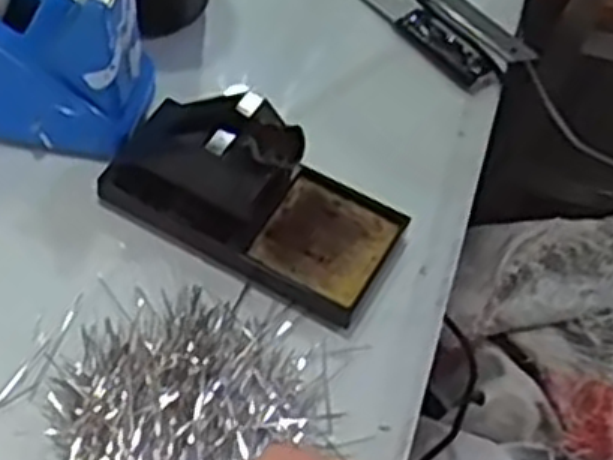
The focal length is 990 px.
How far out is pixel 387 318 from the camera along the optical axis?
547 mm

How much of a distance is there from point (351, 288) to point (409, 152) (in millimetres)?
119

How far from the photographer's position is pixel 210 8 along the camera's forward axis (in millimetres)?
655

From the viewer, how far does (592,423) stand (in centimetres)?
94.4

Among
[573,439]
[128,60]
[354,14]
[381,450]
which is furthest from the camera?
[573,439]

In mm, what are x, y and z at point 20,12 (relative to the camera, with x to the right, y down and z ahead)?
(-158, -120, 540)

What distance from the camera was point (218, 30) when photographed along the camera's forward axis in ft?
2.141

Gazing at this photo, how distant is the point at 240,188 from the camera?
52.1 cm

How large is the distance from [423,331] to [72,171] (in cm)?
21.9

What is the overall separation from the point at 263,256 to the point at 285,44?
17.2 centimetres

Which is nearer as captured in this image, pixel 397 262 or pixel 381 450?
pixel 381 450

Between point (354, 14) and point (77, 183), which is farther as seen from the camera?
point (354, 14)

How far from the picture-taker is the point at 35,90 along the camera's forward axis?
0.548 m

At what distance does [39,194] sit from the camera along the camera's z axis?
0.560 metres

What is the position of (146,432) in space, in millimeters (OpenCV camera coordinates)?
(-78, 98, 471)

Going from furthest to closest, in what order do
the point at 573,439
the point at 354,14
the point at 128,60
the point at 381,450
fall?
the point at 573,439 > the point at 354,14 > the point at 128,60 > the point at 381,450

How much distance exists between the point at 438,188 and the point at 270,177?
0.132 m

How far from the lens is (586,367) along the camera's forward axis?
0.995 metres

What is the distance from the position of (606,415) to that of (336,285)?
1.637 feet

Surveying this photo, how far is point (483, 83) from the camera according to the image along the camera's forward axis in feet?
2.158

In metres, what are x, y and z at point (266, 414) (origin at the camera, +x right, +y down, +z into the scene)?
(-0.021, 0.093, 0.494)

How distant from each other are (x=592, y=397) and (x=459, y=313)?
0.475 feet
